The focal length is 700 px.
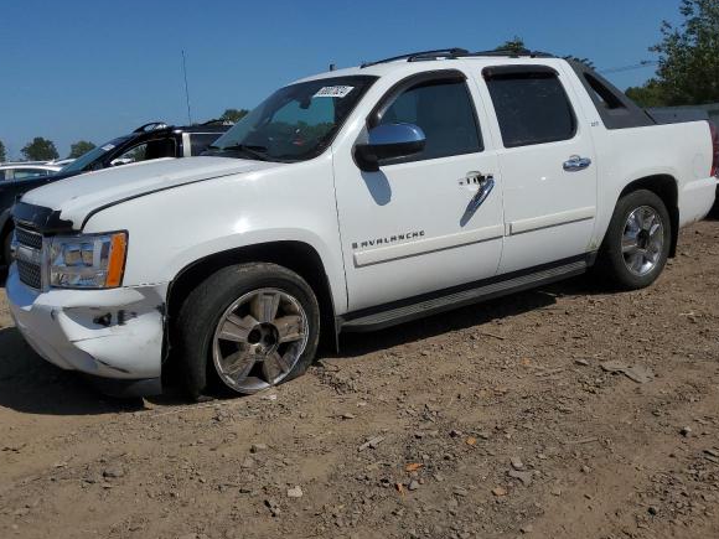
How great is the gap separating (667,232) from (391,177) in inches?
115

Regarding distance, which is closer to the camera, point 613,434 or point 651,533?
point 651,533

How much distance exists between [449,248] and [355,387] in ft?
3.47

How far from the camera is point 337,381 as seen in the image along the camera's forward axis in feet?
13.5

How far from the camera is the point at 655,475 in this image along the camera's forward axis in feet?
9.61

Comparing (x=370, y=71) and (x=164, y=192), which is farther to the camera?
(x=370, y=71)

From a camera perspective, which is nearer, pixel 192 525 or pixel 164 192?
pixel 192 525

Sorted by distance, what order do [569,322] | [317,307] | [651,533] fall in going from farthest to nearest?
[569,322] > [317,307] > [651,533]

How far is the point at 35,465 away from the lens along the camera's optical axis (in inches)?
127

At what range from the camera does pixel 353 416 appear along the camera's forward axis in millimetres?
3618

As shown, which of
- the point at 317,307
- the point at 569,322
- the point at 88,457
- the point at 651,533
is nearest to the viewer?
the point at 651,533

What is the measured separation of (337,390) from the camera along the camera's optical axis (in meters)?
3.97

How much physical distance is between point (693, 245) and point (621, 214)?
8.34 feet

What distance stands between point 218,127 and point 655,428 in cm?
621

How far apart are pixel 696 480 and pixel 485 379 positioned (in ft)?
4.44

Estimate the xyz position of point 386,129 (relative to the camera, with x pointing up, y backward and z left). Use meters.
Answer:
(0.79, -3.96, -0.15)

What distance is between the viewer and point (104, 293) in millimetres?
3389

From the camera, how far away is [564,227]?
16.3 ft

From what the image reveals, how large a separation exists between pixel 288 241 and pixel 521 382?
1.54 m

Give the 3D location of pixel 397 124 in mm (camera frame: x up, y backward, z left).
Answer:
(825, -3986, -215)

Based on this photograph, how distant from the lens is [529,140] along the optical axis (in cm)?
474

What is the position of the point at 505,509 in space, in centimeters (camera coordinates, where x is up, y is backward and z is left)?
(-93, -273, -57)

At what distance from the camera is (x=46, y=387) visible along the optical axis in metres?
4.11
